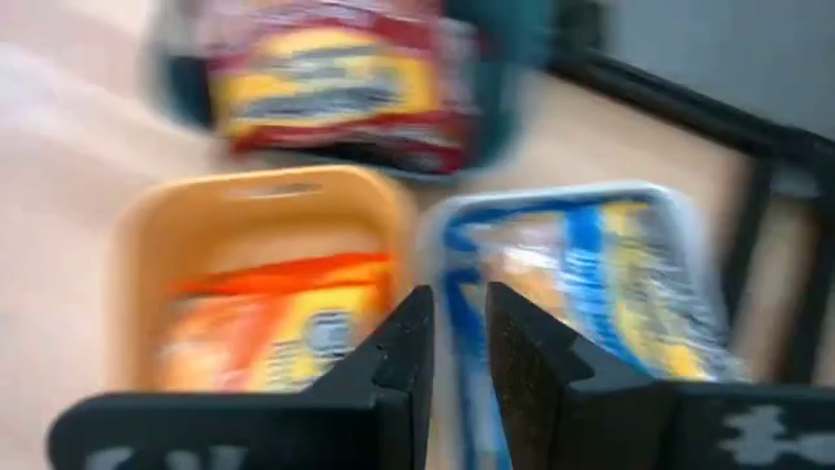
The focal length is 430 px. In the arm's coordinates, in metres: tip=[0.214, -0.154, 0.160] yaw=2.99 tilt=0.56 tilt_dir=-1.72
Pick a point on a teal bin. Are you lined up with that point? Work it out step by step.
Teal bin: pixel (514, 24)
Spot straight below the gripper: (434, 317)
Gap right in the picture ≈ 0.050 m
Gap up in the picture ≈ 0.187 m
Picture right, in the arm's axes = (cos(yaw), sin(yaw)) = (cos(2.99), sin(2.99)) = (-0.989, 0.151)
Picture up, in the arm's axes = (-sin(yaw), cos(yaw)) = (-0.151, -0.989)
Move = gap right × picture right + gap up × picture up = 0.050 × (-0.989, 0.151) + 0.187 × (-0.151, -0.989) = (-0.078, -0.177) m
Goal = tip + move = (0.214, -0.154) + (-0.078, -0.177) = (0.136, -0.331) m
Distance to move = √((-0.078)² + (-0.177)²) = 0.193 m
Lined up (within 0.02 m)? 0.193 ≥ 0.02, so no
